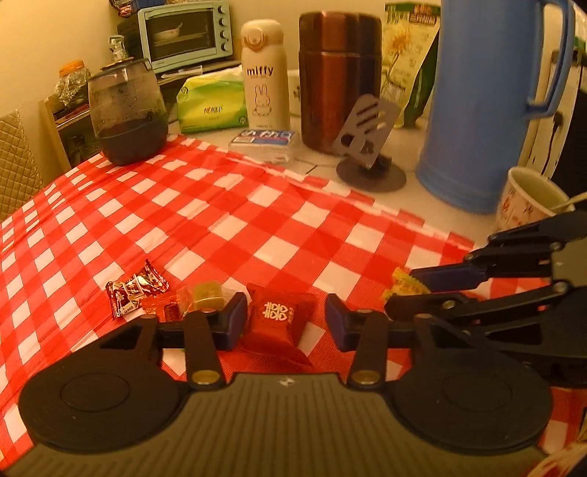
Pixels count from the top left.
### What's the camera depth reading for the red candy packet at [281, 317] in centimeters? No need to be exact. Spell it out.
Fifteen centimetres

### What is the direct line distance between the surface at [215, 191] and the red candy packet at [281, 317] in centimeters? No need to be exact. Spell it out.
Eighteen centimetres

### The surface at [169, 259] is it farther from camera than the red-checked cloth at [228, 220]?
No

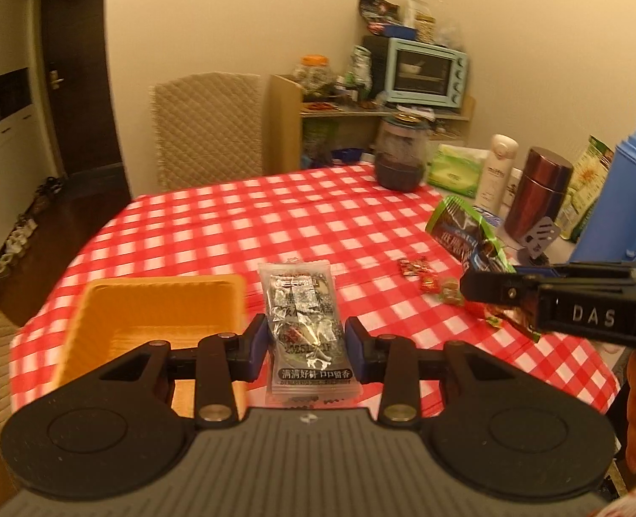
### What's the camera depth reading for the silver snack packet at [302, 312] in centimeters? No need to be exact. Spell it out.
Fifteen centimetres

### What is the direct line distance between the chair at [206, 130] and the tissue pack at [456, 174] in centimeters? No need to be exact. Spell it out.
Ninety-two centimetres

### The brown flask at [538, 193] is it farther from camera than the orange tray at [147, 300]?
Yes

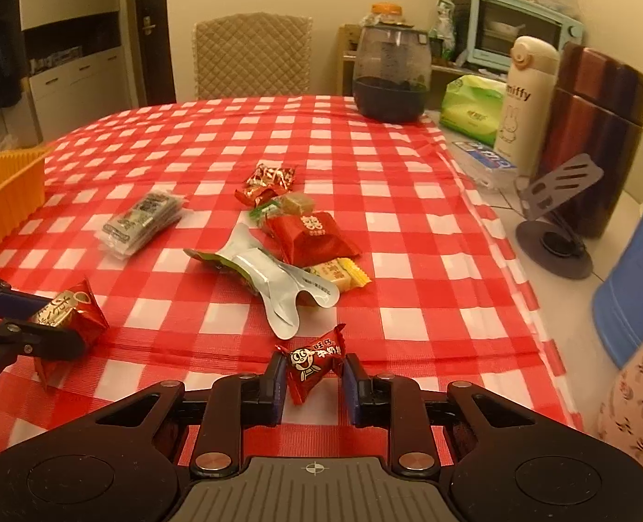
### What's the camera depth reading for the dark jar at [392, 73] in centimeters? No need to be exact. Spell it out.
Forty-seven centimetres

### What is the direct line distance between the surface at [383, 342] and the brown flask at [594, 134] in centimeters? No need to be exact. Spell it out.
Thirty centimetres

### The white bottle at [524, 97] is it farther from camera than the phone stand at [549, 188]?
Yes

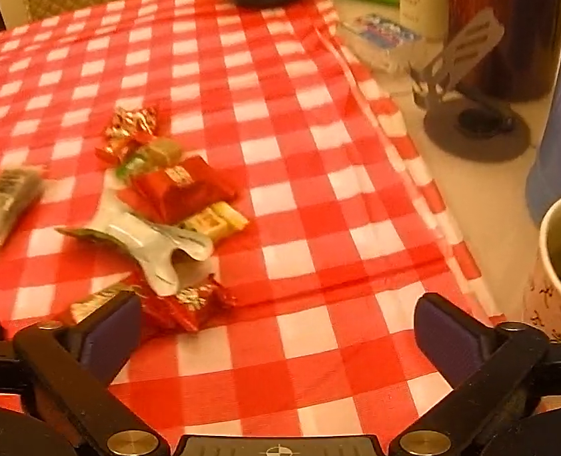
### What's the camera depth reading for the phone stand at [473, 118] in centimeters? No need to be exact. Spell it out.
Thirty-eight centimetres

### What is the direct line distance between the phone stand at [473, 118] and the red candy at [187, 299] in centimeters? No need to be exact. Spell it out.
Twenty-seven centimetres

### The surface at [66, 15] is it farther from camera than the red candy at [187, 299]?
Yes

